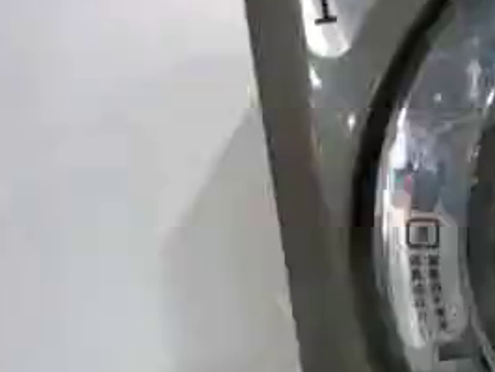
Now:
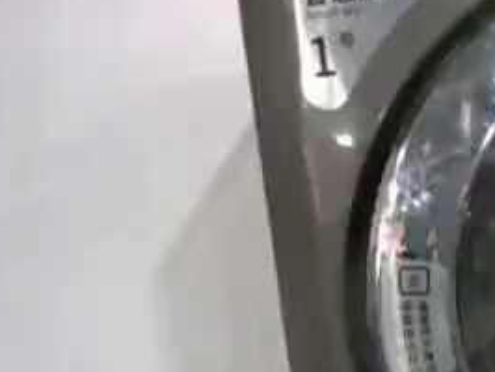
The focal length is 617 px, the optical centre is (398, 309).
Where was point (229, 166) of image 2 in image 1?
[232, 148]
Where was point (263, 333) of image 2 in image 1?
[272, 313]
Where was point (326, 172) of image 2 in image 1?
[330, 124]
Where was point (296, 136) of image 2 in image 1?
[298, 88]
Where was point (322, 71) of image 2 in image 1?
[324, 17]
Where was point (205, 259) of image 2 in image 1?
[212, 238]
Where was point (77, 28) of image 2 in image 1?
[78, 5]
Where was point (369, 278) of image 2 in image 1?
[376, 236]
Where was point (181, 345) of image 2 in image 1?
[189, 325]
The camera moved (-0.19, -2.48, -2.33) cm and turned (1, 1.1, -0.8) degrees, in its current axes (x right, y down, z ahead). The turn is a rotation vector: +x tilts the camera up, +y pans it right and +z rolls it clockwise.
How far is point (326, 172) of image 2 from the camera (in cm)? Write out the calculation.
Same point in image 1: (330, 124)
Lens distortion: small
Corrected for the turn = (330, 124) rotated by (-1, -1.1, 0.8) degrees = (321, 134)
Shift in y = 134 − 172 = -38 px
Pixels from centre = 134 − 309 = -175 px
Depth = (focal length × move down − pixels from centre × move ahead) ÷ shift = (617 × (-2.48) − (-175) × (-2.33)) ÷ (-38) = (-1530.16 − 407.75) ÷ (-38) = -1937.91 ÷ (-38) = 51.0 cm
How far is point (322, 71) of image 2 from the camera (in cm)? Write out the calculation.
Same point in image 1: (324, 17)
Lens distortion: small
Corrected for the turn = (324, 17) rotated by (-1, -1.1, 0.8) degrees = (317, 28)
Shift in y = 28 − 71 = -43 px
Pixels from centre = 28 − 309 = -281 px
Depth = (focal length × move down − pixels from centre × move ahead) ÷ shift = (617 × (-2.48) − (-281) × (-2.33)) ÷ (-43) = (-1530.16 − 654.73) ÷ (-43) = -2184.89 ÷ (-43) = 50.8 cm
